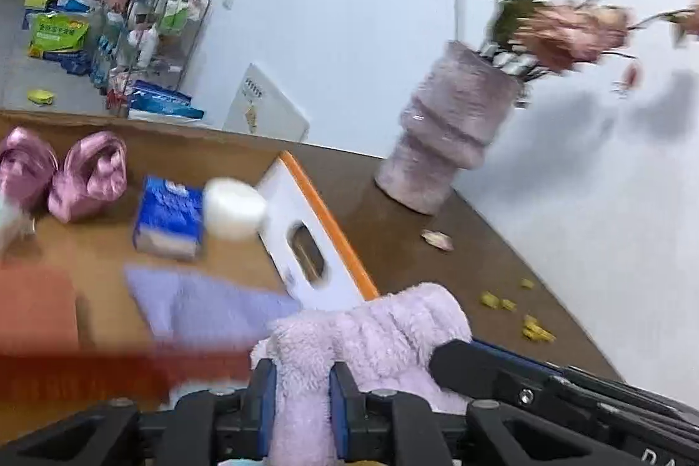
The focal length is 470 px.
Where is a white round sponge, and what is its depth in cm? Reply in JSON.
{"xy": [232, 205], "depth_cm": 41.0}
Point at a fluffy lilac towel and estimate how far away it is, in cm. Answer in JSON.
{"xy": [388, 337], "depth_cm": 16.9}
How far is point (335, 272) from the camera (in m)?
0.361
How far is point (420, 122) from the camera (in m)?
0.596
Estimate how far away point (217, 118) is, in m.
1.645
